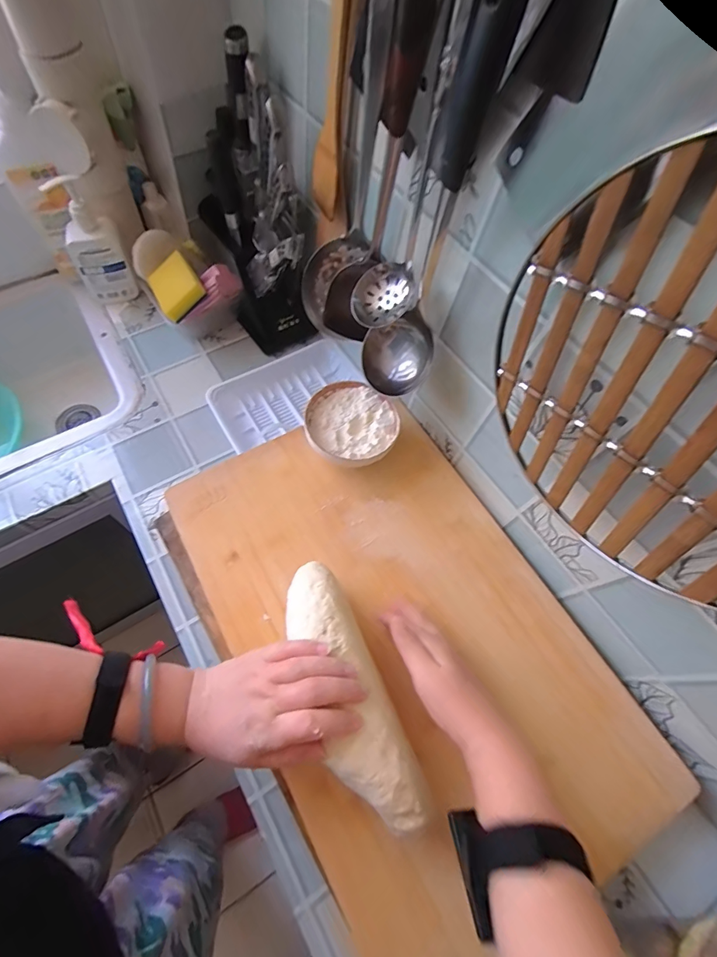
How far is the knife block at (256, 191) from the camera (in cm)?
60.9
